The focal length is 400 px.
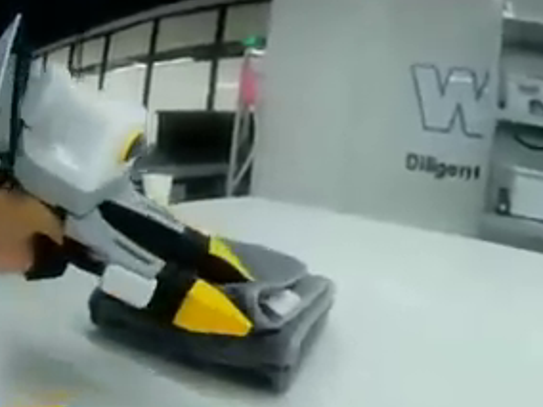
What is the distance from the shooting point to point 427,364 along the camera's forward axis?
32.8cm

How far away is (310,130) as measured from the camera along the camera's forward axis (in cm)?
290.1

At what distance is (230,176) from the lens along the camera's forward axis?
3.03 meters

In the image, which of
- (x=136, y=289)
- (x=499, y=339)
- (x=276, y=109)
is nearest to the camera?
(x=136, y=289)

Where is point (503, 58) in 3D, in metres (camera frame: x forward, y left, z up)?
(2.219, -1.497, 0.987)

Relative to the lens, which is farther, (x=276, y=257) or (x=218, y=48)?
(x=218, y=48)

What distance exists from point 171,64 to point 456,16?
10.407ft

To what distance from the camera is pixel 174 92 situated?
14.483 feet

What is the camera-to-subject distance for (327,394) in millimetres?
278

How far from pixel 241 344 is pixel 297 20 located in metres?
3.00

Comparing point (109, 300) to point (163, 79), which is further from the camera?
point (163, 79)

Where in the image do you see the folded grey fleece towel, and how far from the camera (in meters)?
(266,348), 0.265 meters

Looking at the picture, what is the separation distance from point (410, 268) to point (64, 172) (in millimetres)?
576

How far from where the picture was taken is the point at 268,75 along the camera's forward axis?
9.872 feet

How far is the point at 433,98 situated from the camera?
2.54 metres

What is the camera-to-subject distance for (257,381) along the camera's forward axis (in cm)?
29.0

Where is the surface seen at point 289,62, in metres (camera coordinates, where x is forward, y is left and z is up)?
(2.923, -0.129, 1.069)

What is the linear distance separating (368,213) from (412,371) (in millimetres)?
2573
